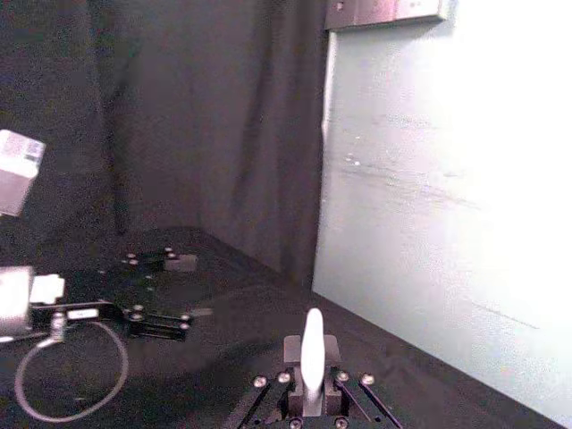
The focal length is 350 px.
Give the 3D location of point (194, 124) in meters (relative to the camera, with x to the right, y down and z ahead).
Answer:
(-0.203, -0.202, 0.785)

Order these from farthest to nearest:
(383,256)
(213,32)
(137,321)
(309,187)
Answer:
1. (309,187)
2. (383,256)
3. (213,32)
4. (137,321)

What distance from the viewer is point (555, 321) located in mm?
612

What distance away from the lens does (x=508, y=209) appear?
2.086 feet

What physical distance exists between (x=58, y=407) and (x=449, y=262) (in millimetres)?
688

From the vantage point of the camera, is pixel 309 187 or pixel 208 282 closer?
pixel 208 282

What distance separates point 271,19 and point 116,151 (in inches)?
17.33

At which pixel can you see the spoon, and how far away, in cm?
(311, 355), 13.9 cm

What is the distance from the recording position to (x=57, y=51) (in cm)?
60.4

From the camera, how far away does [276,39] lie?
79.1 centimetres

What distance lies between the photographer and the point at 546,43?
1.839ft

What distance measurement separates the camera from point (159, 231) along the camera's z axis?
0.82m

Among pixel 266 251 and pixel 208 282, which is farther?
pixel 266 251

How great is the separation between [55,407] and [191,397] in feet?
0.42

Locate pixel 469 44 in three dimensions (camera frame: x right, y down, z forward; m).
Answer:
(0.336, -0.312, 0.636)

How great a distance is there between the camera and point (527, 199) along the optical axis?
61.2 centimetres

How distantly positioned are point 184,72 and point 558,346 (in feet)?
2.88

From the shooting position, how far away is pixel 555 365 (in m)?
0.62
